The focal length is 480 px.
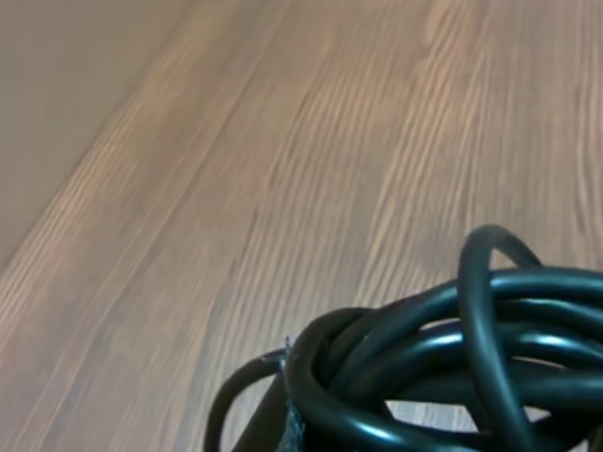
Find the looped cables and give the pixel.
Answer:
(552, 353)

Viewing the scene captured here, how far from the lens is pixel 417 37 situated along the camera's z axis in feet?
1.807

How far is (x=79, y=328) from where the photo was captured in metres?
0.446

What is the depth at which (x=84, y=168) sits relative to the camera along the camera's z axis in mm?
575

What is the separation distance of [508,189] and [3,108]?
500mm

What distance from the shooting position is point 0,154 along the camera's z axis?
0.503 metres

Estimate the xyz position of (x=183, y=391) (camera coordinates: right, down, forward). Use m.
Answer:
(-0.092, 0.131, 0.383)

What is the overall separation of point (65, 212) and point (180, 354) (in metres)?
0.244

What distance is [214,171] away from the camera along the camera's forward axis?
514mm

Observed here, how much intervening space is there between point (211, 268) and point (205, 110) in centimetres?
22.4

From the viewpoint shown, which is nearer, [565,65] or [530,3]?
[565,65]

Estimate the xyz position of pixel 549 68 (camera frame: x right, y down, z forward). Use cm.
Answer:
(25.6, -16.3, 47.0)

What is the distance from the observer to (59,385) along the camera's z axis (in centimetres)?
41.8

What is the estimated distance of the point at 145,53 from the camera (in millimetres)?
664

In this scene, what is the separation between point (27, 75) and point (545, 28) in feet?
1.842

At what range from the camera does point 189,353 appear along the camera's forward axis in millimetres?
401

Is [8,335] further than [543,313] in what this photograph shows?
Yes

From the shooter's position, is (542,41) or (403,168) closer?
(403,168)
